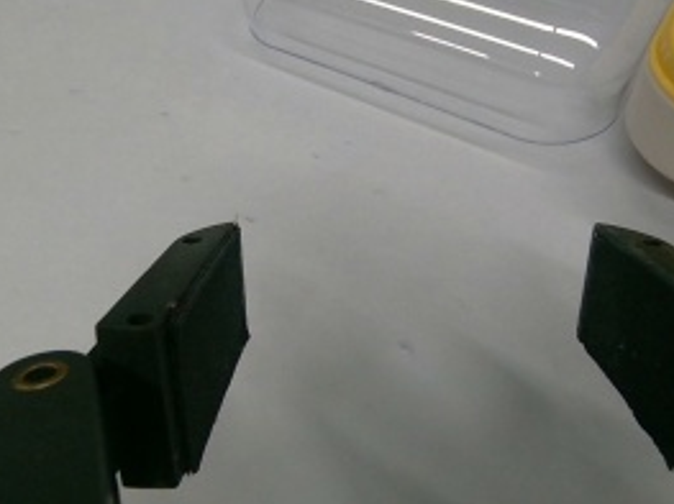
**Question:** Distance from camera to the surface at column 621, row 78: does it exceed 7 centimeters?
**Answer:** yes

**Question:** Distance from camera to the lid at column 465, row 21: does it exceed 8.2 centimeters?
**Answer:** yes

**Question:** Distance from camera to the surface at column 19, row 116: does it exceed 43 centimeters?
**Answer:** no

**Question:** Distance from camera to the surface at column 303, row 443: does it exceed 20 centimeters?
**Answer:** no

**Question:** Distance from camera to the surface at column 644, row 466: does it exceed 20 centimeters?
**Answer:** no

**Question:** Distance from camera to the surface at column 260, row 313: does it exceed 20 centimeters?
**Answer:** no

